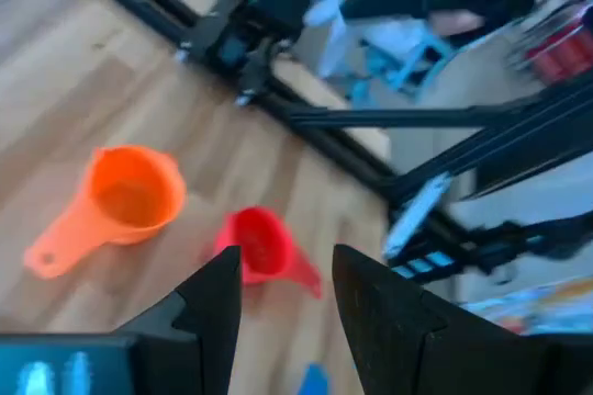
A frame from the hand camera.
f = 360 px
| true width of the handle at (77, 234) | 1.3 in. |
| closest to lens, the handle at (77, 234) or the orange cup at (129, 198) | The handle. |
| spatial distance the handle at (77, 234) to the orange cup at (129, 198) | 3.7 in. |
